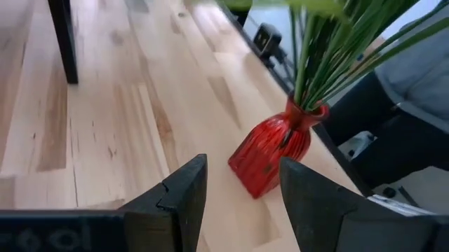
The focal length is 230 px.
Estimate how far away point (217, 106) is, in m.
0.310
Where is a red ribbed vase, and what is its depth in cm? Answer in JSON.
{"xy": [270, 155], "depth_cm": 20.8}
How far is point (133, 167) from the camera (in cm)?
21.5
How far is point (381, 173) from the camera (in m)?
0.676
